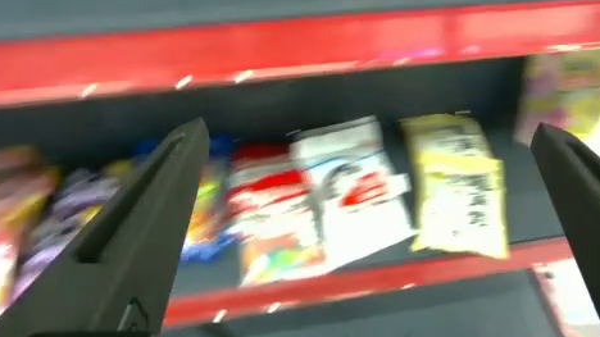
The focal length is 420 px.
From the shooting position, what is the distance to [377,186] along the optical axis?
646mm

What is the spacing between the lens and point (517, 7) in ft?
0.985

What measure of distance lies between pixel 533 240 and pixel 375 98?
0.352 metres

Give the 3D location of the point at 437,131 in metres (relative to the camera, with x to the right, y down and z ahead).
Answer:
(0.255, -0.067, 0.749)

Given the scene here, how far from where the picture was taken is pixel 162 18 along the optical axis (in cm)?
30.2

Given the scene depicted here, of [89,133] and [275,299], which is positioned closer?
[275,299]

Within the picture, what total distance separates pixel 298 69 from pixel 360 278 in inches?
15.29

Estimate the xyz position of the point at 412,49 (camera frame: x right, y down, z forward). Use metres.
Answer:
(0.086, -0.091, 0.311)

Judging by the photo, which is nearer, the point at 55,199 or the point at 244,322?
the point at 55,199

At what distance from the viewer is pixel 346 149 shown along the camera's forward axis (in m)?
0.686

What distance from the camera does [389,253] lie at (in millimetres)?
615

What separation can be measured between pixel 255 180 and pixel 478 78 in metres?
0.438

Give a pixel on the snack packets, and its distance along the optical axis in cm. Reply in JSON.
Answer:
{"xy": [342, 185], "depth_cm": 64.7}

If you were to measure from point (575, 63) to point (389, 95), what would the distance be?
1.026ft

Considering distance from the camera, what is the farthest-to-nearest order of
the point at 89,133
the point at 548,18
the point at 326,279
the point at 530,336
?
1. the point at 530,336
2. the point at 89,133
3. the point at 326,279
4. the point at 548,18

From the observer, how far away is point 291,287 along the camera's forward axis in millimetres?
604

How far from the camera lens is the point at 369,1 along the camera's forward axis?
0.988ft

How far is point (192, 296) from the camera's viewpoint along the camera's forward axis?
23.51 inches
